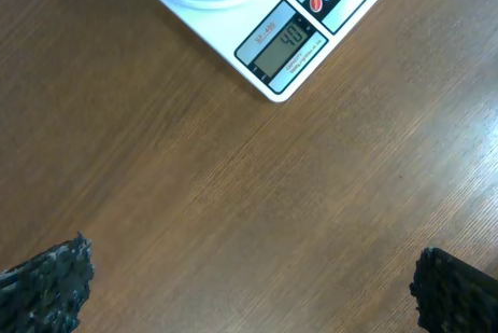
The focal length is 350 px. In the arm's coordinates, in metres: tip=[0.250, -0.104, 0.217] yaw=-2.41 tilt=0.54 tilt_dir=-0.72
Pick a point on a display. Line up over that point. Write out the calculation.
Display: pixel (290, 40)
Where the gripper would land: (275, 196)
Error right in the image ≈ 0.014 m
Error up in the image ≈ 0.139 m
Image right, in the arm's axes = (cos(yaw), sin(yaw)) = (cos(-2.41), sin(-2.41)) = (-0.744, -0.668)
Image up, in the arm's axes = (-sin(yaw), cos(yaw)) = (0.668, -0.744)
Move = error right × image right + error up × image up = 0.014 × (-0.744, -0.668) + 0.139 × (0.668, -0.744) = (0.082, -0.113) m
New position = tip + move = (0.250, -0.104) + (0.082, -0.113) = (0.332, -0.217) m
Distance to move = √(0.082² + (-0.113)²) = 0.140 m
Lined up before the move (within 0.02 m)? 0.140 ≥ 0.02, so no
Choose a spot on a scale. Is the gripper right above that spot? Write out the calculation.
Scale: pixel (275, 22)
Where the gripper would land: (275, 196)
Error right in the image ≈ 0.001 m
Error up in the image ≈ 0.155 m
Image right, in the arm's axes = (cos(yaw), sin(yaw)) = (cos(-2.41), sin(-2.41)) = (-0.744, -0.668)
Image up, in the arm's axes = (-sin(yaw), cos(yaw)) = (0.668, -0.744)
Move = error right × image right + error up × image up = 0.001 × (-0.744, -0.668) + 0.155 × (0.668, -0.744) = (0.103, -0.116) m
New position = tip + move = (0.250, -0.104) + (0.103, -0.116) = (0.353, -0.220) m
Distance to move = √(0.103² + (-0.116)²) = 0.155 m
Lined up (within 0.02 m)? 0.155 ≥ 0.02, so no
